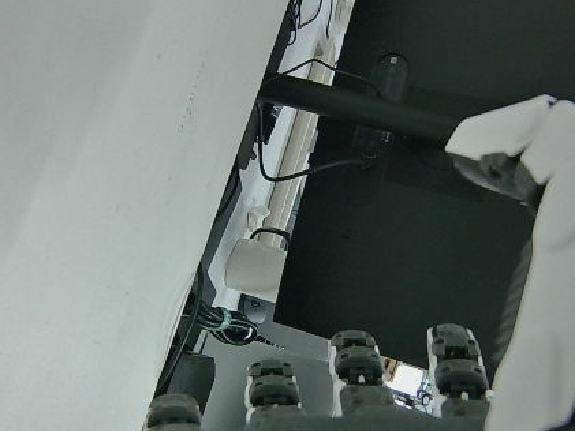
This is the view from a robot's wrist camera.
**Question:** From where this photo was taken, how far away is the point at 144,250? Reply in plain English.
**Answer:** Roughly 45 centimetres.

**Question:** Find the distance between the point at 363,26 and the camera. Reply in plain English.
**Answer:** 81 centimetres from the camera.

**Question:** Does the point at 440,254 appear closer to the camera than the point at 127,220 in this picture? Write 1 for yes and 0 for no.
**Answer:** 0

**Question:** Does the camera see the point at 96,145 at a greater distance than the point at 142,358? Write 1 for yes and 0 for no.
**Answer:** 0

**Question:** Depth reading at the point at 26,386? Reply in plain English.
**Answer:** Estimated at 35 centimetres.

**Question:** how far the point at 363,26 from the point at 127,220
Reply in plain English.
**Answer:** About 50 centimetres apart.

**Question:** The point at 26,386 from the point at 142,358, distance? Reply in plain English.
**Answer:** About 15 centimetres apart.

